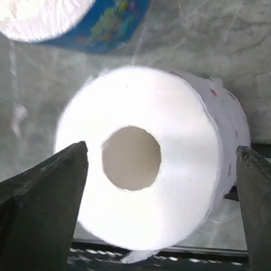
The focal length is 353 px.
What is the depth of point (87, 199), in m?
0.22
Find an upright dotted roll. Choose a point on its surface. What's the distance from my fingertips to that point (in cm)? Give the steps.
Where the fingertips would meet: pixel (159, 152), depth ≈ 14.9 cm
Upright dotted roll: pixel (151, 153), depth ≈ 21.4 cm
Ahead = object depth - fingertip depth = 21.4 - 14.9 = 6.5 cm
Right of the fingertips ≈ -0.7 cm
Down from the fingertips ≈ 0.9 cm
Straight-line distance = √(ahead² + right² + down²) = √(6.5² + (-0.7)² + 0.9²) = 6.6 cm
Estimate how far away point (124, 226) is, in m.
0.21
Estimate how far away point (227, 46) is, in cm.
30.9
